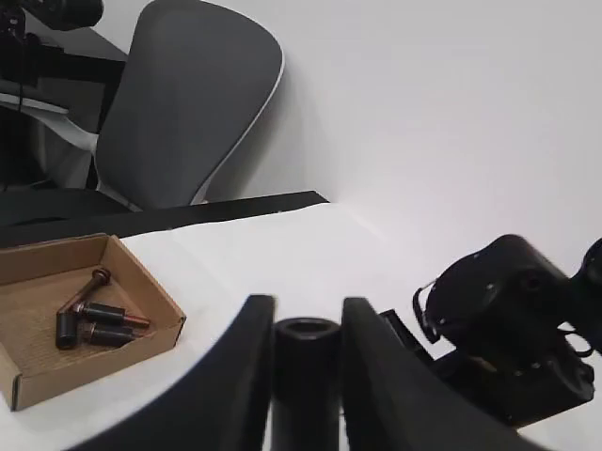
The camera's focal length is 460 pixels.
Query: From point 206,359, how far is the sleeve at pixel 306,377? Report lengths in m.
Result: 0.028
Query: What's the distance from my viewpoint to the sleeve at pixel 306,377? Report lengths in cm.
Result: 10.3
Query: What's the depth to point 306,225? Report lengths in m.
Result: 0.811
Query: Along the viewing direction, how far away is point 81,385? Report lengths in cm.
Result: 40.1
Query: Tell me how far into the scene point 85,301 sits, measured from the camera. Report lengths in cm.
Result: 47.5
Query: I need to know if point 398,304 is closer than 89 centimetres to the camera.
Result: yep
